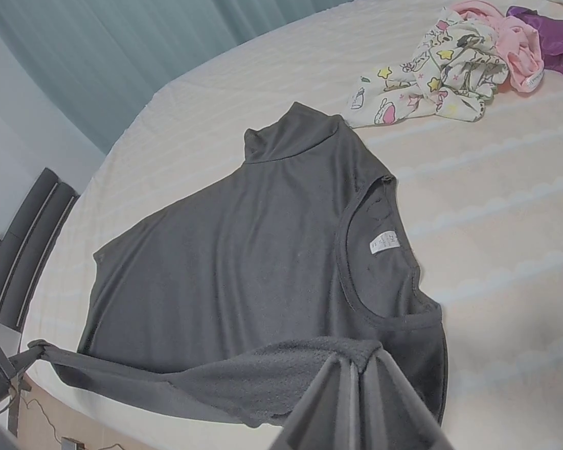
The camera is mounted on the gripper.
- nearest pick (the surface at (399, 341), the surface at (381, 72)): The surface at (399, 341).
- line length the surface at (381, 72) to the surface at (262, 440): 49 centimeters.
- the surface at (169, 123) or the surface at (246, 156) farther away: The surface at (169, 123).
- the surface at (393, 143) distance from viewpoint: 33 centimeters.
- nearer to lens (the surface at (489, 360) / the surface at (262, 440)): The surface at (489, 360).
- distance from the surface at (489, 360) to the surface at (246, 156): 45 centimeters.
